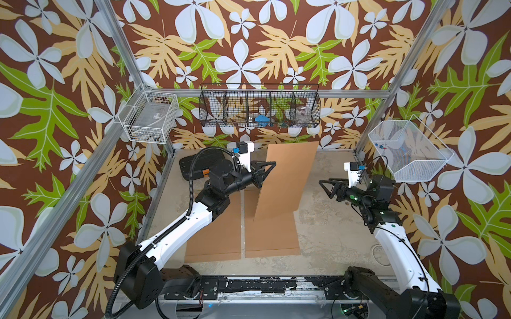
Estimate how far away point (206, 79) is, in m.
0.91
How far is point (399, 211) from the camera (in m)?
0.92
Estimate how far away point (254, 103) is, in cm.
98.0
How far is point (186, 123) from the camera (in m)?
1.11
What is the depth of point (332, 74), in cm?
90.0
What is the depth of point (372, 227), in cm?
57.2
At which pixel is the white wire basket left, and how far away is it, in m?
(159, 113), 0.887 m
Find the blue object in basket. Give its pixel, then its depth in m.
(262, 121), 0.958 m
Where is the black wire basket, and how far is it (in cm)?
(265, 105), 101.1 cm
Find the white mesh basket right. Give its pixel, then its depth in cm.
(405, 145), 87.1 cm
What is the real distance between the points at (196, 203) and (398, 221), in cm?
57.0
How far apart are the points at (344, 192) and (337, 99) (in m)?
0.55
